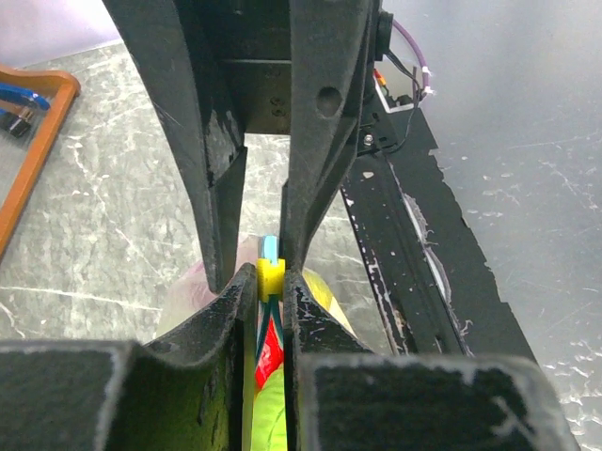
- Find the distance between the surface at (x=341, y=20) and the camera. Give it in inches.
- approximately 4.3 in
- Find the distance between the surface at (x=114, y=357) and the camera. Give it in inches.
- approximately 1.3 in
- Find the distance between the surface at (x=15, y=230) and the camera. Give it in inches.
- approximately 18.9 in
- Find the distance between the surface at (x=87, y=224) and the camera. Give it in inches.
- approximately 18.7 in
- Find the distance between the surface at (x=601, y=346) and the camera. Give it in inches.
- approximately 14.1 in
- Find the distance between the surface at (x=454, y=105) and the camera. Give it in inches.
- approximately 19.7 in
